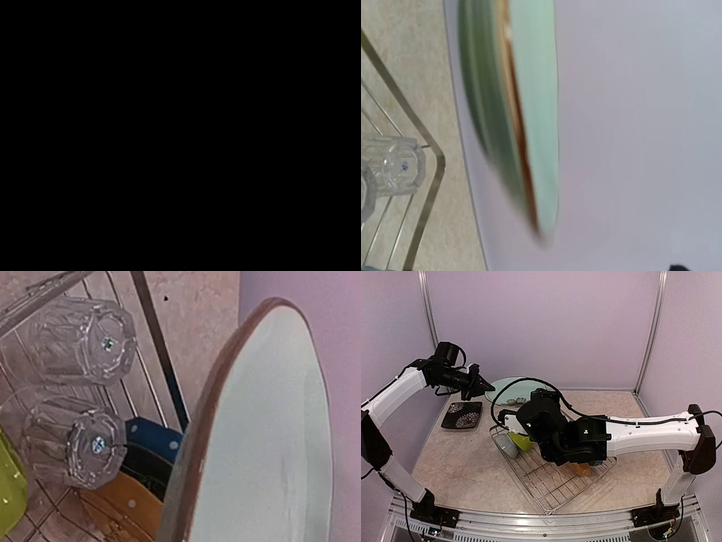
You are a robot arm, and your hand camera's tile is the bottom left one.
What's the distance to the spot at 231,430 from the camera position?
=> 14.4 cm
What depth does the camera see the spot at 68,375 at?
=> 31.5 cm
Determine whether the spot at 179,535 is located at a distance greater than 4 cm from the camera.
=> yes
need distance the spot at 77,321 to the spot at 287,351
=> 18.5 cm
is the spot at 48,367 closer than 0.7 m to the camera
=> yes
